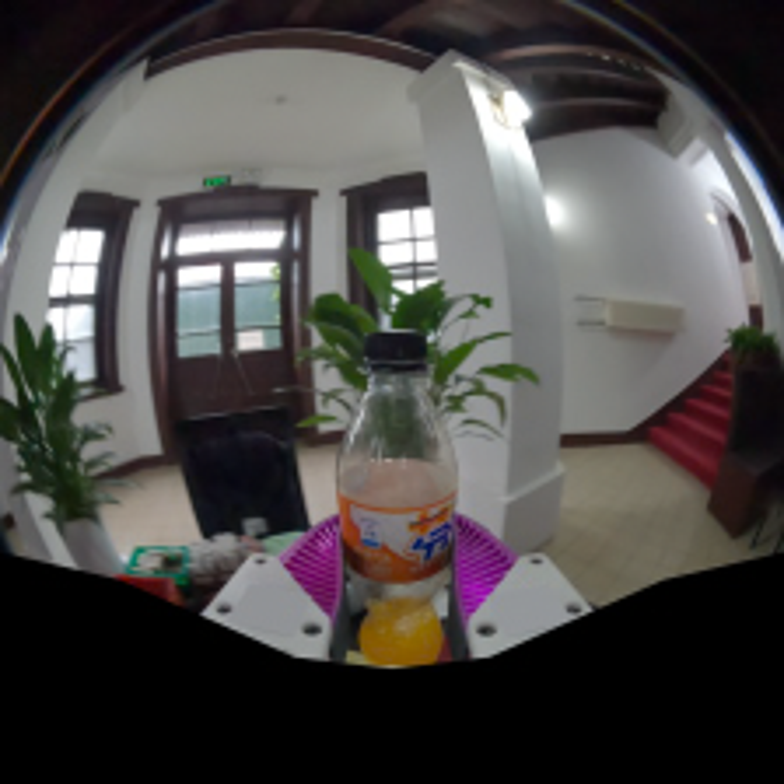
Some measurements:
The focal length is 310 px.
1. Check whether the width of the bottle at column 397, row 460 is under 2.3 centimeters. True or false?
False.
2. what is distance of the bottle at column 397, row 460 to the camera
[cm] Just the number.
10.3
